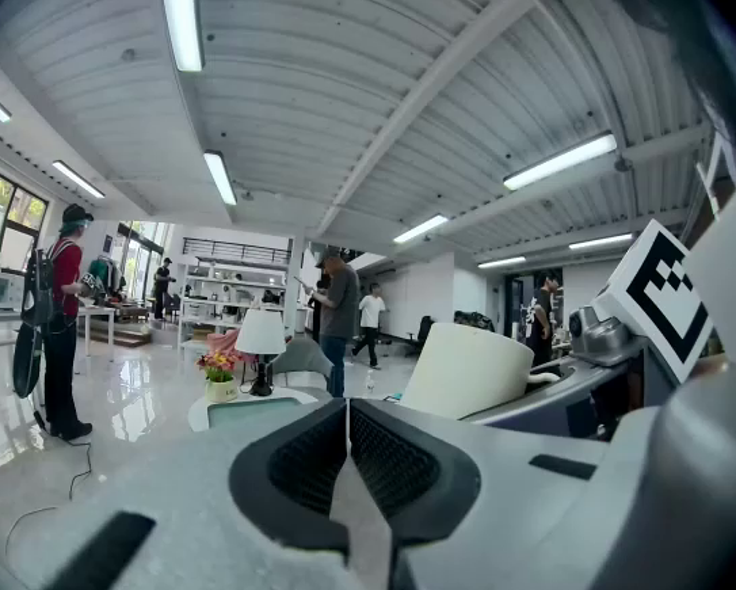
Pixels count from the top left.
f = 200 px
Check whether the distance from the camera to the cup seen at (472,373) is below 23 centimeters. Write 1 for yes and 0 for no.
1

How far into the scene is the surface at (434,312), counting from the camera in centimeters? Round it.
528 centimeters

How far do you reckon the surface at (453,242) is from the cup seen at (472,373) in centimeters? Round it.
511 centimeters

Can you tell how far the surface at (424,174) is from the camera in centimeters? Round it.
250 centimeters

